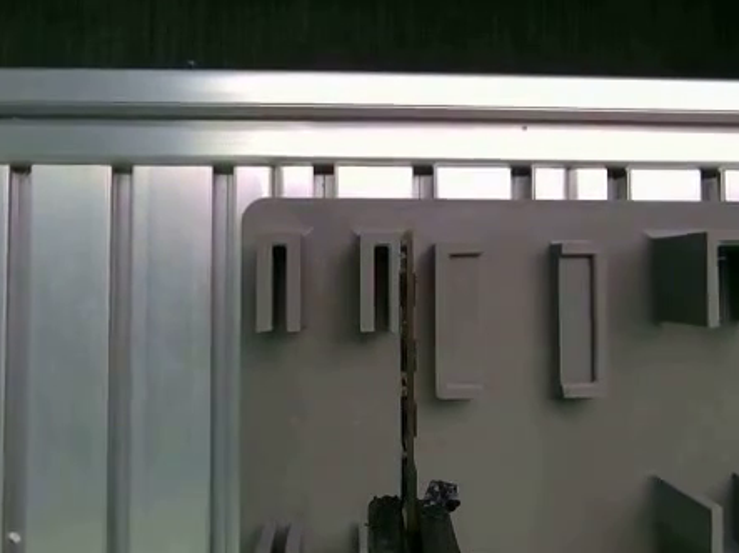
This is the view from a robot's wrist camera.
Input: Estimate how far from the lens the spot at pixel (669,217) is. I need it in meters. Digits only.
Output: 0.262
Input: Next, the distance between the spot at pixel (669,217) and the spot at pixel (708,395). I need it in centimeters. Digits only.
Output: 7.2
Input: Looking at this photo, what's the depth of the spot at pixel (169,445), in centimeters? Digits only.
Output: 25.8
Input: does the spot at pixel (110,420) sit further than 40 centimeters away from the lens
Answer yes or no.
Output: no
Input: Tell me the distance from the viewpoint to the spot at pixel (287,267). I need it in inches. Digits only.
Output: 9.1
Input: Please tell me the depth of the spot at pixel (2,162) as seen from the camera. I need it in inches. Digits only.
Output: 9.9
